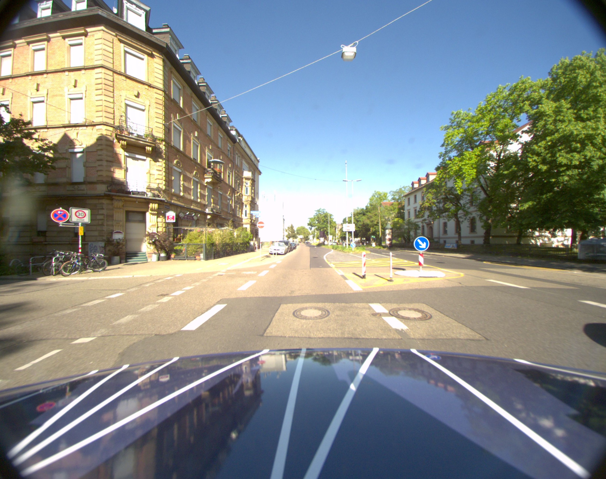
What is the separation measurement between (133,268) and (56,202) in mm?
7609

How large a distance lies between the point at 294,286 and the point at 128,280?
7616 millimetres

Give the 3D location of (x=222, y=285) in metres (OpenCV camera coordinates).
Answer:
(-3.10, 1.66, 8.13)

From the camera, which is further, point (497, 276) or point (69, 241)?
point (69, 241)

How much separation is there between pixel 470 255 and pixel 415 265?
44.4 ft

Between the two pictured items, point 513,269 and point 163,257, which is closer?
point 513,269

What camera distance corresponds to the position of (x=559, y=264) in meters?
13.7

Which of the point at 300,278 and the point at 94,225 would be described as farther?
the point at 94,225

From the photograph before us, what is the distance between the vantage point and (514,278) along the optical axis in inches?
335

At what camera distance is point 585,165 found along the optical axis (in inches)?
605

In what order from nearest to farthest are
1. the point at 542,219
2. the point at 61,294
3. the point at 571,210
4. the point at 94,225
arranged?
the point at 61,294 → the point at 94,225 → the point at 571,210 → the point at 542,219

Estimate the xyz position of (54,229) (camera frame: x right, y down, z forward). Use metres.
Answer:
(-16.34, -0.82, 13.94)

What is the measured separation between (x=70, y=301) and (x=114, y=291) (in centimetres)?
110

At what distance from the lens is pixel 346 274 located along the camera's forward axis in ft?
31.6

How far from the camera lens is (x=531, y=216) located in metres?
18.0

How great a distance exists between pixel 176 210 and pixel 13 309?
42.4 ft

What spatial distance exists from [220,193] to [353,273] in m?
21.4

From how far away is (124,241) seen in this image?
14.2 m

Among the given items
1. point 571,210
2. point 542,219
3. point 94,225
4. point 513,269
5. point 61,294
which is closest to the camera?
point 61,294

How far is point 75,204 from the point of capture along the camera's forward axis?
1372cm

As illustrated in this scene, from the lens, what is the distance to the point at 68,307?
554 centimetres

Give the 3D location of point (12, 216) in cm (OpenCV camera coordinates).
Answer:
(-1958, -169, 1429)

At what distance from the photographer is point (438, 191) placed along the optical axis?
28220 mm
